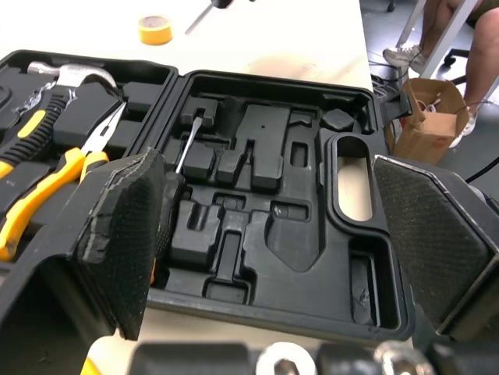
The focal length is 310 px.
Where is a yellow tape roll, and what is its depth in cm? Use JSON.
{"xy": [154, 29], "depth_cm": 38.6}
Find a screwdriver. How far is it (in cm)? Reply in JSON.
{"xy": [175, 183], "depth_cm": 22.3}
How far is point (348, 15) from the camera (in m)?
0.49
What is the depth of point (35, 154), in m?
0.23
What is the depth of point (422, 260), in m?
0.07
